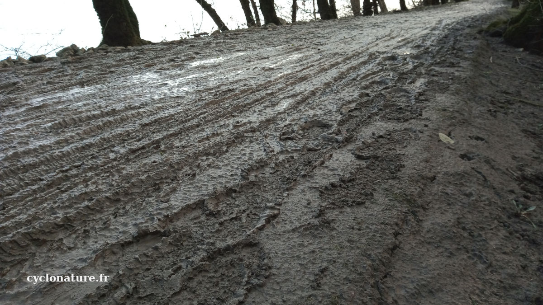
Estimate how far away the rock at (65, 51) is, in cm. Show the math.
Edges: (55, 55), (77, 47)
Actual span ~ 34.0 cm
Span in pixels = sqrt((77 - 55)**2 + (55 - 47)**2) = 23 px
Focal length ~ 320 px
Distance = focal length * actual span / span in pixels = 320 * 34.0 / 23 = 473.0 cm
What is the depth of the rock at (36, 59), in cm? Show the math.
Edges: (28, 60), (47, 57)
Actual span ~ 25.5 cm
Span in pixels = sqrt((47 - 28)**2 + (60 - 57)**2) = 19 px
Distance = focal length * actual span / span in pixels = 320 * 25.5 / 19 = 429.5 cm
